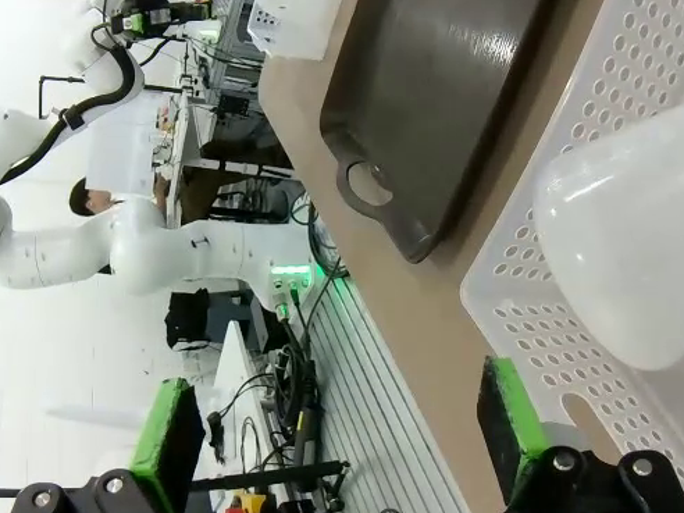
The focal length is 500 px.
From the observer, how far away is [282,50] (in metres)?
0.641

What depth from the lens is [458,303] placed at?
0.393 meters

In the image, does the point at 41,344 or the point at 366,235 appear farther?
the point at 41,344

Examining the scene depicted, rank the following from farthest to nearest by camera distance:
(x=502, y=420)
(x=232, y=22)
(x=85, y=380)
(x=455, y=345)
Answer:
1. (x=85, y=380)
2. (x=232, y=22)
3. (x=455, y=345)
4. (x=502, y=420)

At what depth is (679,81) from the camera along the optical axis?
0.699 ft

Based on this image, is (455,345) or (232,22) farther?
(232,22)

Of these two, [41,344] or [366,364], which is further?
[41,344]

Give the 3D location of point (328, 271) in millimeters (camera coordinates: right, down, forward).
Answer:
(-24, 28, 923)

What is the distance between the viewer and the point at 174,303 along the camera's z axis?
120.35 inches

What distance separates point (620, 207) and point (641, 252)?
0.066 feet

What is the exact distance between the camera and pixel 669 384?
217 millimetres

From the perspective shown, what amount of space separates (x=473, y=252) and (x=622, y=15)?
22.1cm

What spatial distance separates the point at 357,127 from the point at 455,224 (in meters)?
0.217

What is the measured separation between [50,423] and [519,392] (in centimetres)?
318.6

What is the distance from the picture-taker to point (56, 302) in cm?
323.0

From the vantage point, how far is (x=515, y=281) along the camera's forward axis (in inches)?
10.49

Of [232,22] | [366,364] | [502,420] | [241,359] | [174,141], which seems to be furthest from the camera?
[174,141]

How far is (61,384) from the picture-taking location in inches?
109.79

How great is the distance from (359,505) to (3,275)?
756 millimetres

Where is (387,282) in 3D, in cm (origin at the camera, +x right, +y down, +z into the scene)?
(4.4, 2.6, 49.4)

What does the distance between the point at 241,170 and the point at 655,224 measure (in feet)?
9.817

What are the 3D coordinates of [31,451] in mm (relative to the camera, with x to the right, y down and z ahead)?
(-1809, 1134, 2396)

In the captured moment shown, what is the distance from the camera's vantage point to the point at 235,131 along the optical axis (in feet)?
9.374
